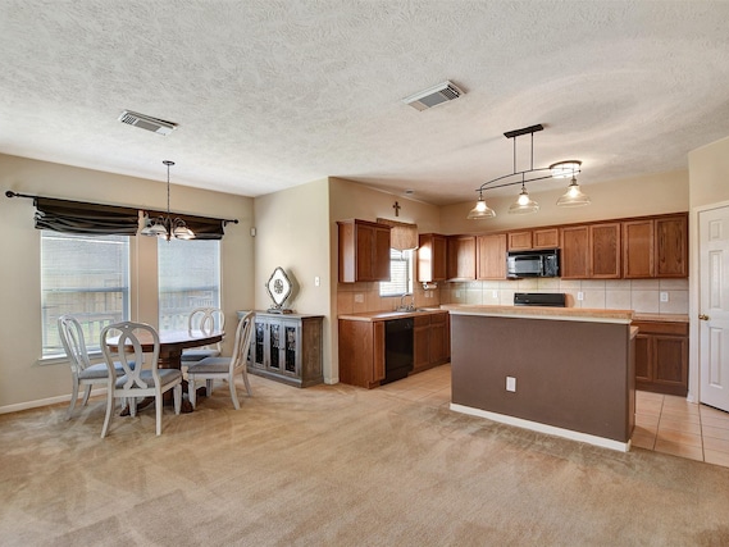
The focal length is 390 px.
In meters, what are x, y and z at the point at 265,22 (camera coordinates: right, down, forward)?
(-0.51, -1.32, 2.06)

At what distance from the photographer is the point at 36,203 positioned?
4.31m

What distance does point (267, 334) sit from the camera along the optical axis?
547 cm

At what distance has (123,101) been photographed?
2973mm

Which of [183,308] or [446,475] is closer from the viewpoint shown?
[446,475]

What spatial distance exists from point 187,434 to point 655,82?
458cm

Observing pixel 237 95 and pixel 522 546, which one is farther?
pixel 237 95

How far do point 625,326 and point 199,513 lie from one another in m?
3.26

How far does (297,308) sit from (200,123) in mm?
2872

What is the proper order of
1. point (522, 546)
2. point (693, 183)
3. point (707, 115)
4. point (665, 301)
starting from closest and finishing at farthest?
point (522, 546), point (707, 115), point (693, 183), point (665, 301)

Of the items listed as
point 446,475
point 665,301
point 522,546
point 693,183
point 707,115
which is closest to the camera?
point 522,546

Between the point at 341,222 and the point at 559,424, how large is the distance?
3389mm

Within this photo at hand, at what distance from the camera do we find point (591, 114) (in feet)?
10.3

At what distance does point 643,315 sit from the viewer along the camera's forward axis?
187 inches

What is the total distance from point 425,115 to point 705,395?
4.08m

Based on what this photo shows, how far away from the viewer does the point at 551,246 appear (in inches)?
217

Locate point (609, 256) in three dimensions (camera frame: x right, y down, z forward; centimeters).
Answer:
(323, -22, 501)

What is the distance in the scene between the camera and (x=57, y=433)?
357 cm

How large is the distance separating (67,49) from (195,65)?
0.68m

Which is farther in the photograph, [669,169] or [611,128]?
[669,169]

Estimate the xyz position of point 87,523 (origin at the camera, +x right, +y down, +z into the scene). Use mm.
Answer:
(-1567, 1419, 2263)

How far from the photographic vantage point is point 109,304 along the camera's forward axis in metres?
4.92

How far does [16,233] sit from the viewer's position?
169 inches
